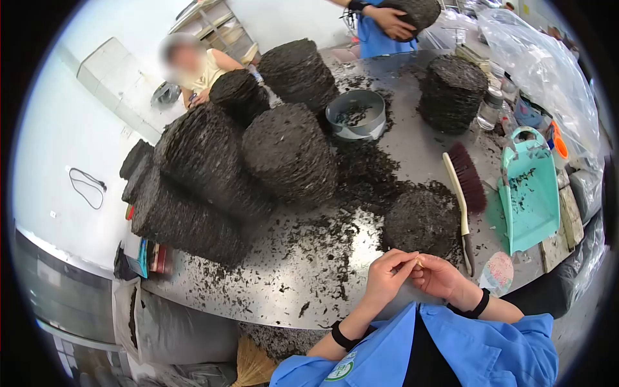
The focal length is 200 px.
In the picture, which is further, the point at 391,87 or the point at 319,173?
the point at 391,87

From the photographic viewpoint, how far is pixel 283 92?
58.3 centimetres

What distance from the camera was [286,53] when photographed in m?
0.521

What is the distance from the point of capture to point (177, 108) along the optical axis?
141.0 centimetres

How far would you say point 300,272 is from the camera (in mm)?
540

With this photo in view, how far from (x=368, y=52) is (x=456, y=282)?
3.774ft

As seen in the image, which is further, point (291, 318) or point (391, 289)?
point (291, 318)

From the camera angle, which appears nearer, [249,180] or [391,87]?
[249,180]

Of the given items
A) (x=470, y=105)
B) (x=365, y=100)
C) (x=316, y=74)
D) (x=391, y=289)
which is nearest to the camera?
(x=391, y=289)

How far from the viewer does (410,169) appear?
547 millimetres

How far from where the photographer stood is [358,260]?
0.498 metres

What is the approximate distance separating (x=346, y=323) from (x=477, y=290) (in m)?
0.267

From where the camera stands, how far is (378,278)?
0.313 m

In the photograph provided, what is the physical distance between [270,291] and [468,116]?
82.4 cm

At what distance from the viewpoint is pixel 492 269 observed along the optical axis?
0.346m

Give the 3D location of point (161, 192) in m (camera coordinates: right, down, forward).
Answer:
(-0.393, -0.019, 0.395)

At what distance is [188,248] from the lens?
521 millimetres

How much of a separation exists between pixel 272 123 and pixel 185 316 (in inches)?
49.60

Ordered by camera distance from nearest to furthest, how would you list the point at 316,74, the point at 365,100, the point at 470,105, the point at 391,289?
the point at 391,289
the point at 470,105
the point at 316,74
the point at 365,100

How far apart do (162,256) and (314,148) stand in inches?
39.19

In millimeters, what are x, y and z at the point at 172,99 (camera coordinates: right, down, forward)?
(-1290, -903, 1263)

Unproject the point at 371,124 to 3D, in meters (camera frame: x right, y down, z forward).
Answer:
(0.176, -0.243, 0.589)

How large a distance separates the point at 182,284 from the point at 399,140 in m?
1.063
